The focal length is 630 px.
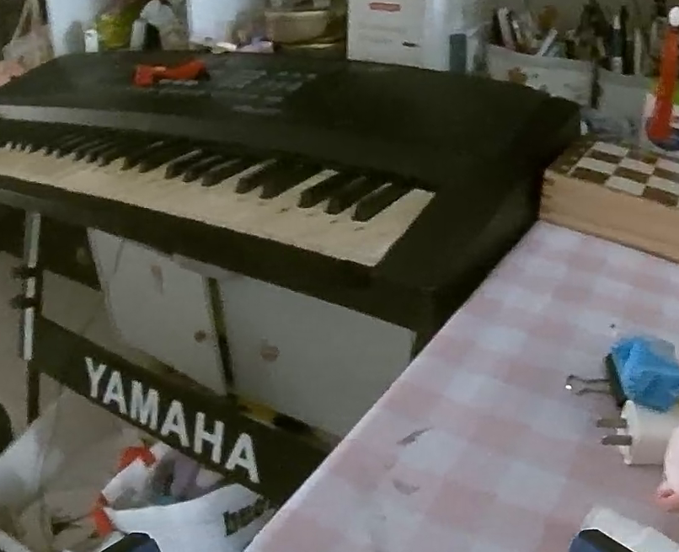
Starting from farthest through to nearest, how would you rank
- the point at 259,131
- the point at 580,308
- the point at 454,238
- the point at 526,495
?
1. the point at 259,131
2. the point at 454,238
3. the point at 580,308
4. the point at 526,495

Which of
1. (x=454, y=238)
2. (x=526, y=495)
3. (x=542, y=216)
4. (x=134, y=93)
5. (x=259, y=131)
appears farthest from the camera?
(x=134, y=93)

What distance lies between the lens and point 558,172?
0.50 metres

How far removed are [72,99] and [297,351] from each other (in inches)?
22.32

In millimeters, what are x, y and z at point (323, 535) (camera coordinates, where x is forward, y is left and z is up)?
(253, 7, -110)

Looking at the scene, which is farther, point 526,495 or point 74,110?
point 74,110

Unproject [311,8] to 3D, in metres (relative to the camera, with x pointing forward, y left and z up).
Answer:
(0.890, 0.045, 0.404)

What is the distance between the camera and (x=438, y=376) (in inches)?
13.59

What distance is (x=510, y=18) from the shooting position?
723 mm

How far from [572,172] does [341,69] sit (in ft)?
1.10

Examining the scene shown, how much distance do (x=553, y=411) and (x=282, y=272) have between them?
0.24 meters

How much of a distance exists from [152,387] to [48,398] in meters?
0.39

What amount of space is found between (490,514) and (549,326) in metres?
0.16

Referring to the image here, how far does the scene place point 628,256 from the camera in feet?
1.52

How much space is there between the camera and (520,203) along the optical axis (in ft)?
1.63

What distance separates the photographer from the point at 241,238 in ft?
1.62

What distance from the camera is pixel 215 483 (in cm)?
97.4

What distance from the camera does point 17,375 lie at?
5.088 feet

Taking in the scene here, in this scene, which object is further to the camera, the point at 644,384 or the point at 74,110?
the point at 74,110

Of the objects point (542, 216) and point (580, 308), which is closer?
point (580, 308)

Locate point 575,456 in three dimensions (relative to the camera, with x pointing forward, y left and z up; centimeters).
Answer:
(28.8, -11.7, -8.7)

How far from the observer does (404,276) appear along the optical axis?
1.388 ft

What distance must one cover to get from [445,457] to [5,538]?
1022 millimetres
